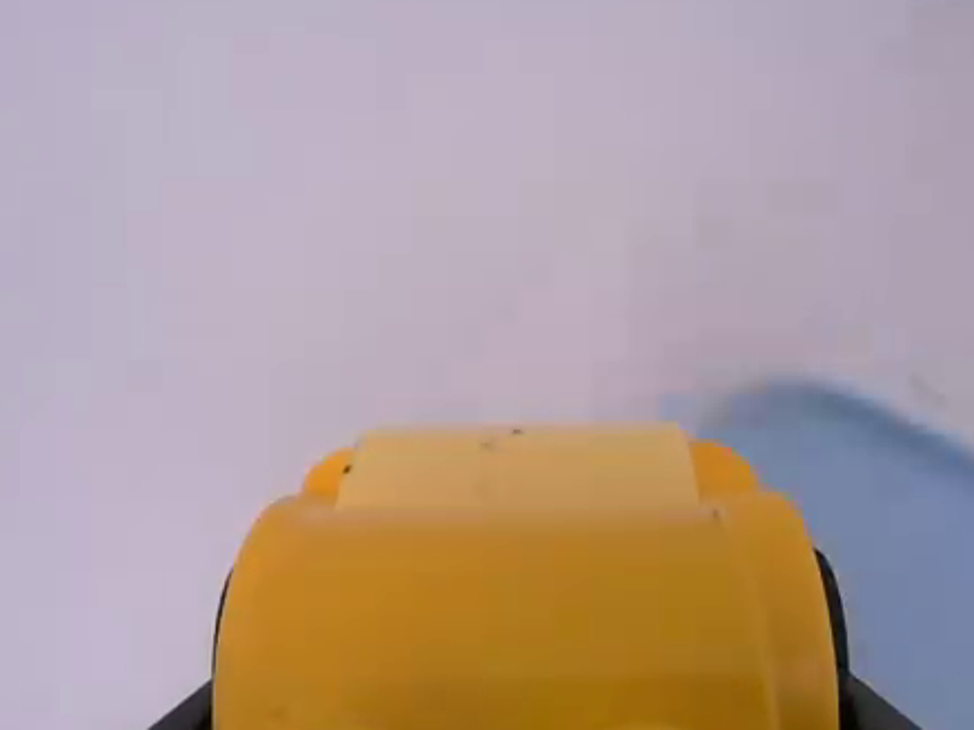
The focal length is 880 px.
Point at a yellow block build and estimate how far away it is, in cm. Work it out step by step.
Location: (525, 684)
Endpoints: (216, 676), (835, 676)
Size in the image = 835 - 216 = 619 px
Physical size: about 5.1 cm
Distance = focal length * physical size / size in the image = 880 * 5.1 / 619 = 7.3 cm
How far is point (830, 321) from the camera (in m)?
0.26
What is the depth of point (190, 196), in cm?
24.0
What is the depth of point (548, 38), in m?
0.27
